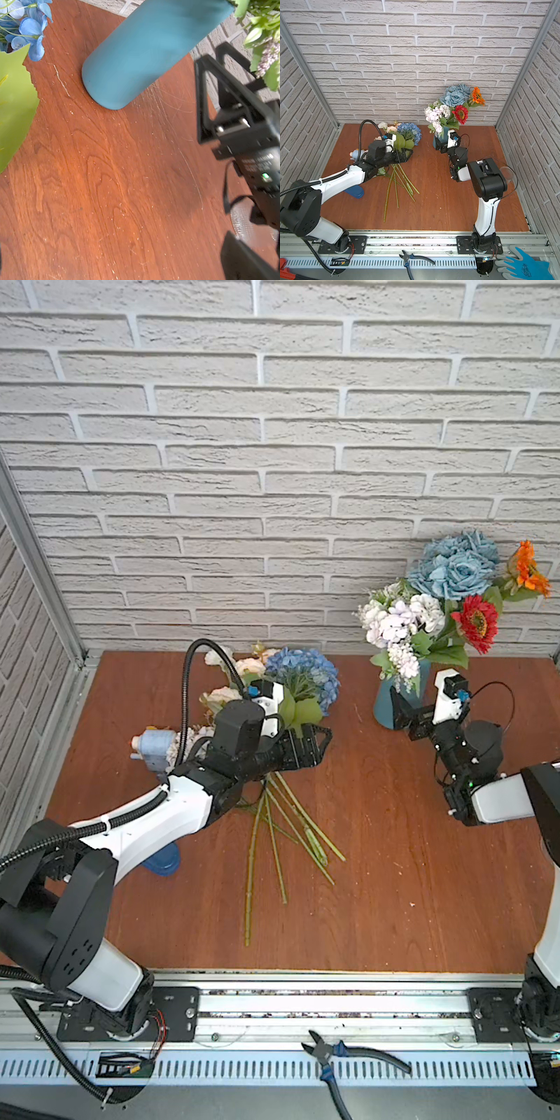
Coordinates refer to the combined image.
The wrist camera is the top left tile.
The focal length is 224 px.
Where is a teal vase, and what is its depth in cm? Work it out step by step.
Position in the image: (155, 30)
Endpoints: (132, 12), (177, 62)
Span in pixels = √((177 − 132)² + (62 − 12)²) = 67 px
True span ≈ 8.3 cm
Distance = focal length × true span / span in pixels = 224 × 8.3 / 67 = 27.7 cm
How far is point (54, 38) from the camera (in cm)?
36.8
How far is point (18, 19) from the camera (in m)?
0.26
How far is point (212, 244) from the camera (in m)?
0.41
